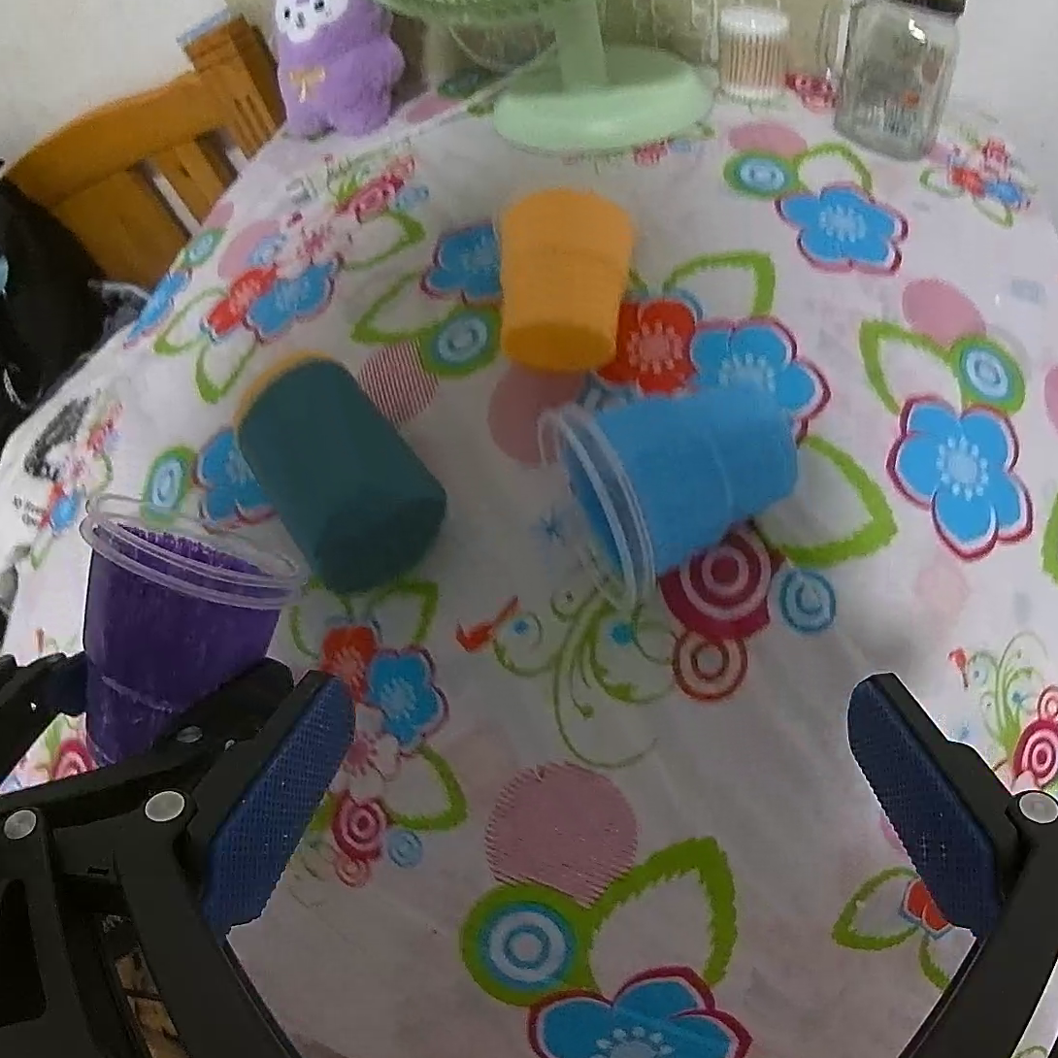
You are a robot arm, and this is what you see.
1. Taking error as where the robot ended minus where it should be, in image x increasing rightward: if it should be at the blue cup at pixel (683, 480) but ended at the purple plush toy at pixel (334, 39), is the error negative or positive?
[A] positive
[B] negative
[B] negative
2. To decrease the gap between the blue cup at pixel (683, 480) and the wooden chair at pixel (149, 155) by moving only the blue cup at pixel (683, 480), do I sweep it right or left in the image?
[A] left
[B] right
[A] left
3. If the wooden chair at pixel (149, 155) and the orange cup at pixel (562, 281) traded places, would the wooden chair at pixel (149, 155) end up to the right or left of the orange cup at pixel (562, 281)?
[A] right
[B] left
[A] right
